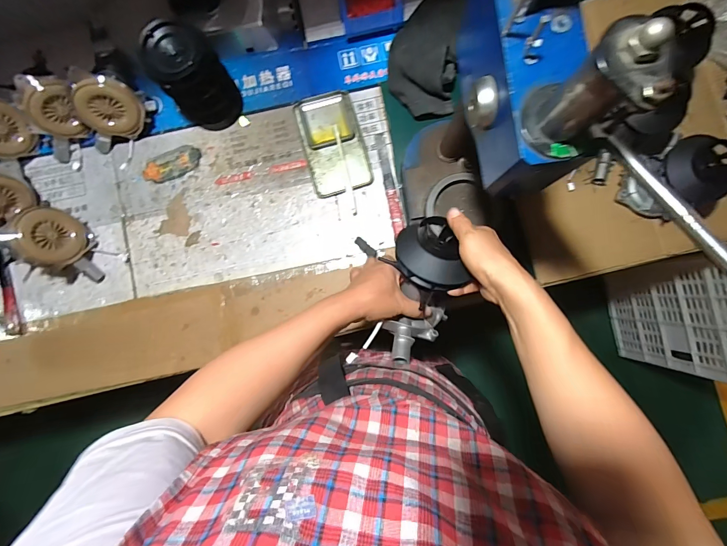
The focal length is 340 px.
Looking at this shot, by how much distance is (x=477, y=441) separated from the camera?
24.7cm

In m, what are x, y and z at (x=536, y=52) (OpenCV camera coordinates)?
(0.144, -0.183, 0.280)

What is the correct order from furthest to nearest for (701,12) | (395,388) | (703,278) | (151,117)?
1. (703,278)
2. (151,117)
3. (701,12)
4. (395,388)

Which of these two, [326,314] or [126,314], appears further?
[126,314]

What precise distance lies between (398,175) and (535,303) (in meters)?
0.406

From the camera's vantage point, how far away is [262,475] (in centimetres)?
19.7

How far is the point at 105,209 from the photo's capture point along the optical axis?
0.727 metres

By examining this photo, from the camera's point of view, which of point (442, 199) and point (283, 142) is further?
point (283, 142)

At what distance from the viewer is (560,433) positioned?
1.049 ft

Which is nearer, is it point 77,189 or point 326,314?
point 326,314

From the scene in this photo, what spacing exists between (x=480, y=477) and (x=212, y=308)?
594 millimetres

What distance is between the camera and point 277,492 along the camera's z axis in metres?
0.184

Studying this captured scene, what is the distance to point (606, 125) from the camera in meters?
0.225

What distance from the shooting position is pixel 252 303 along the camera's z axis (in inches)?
26.31

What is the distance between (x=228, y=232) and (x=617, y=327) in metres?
1.334

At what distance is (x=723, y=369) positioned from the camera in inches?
33.63

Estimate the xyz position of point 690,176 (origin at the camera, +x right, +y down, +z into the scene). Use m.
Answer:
(0.494, -0.146, 0.510)

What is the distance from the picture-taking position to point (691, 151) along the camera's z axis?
500 millimetres

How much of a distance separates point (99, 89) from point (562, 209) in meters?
0.880

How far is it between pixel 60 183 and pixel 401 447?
2.963 ft

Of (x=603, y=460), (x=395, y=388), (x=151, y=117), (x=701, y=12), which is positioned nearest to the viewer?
(x=603, y=460)

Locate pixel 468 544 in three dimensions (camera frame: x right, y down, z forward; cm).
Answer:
(5.3, 13.6, 17.2)

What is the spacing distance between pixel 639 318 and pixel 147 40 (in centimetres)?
145.4
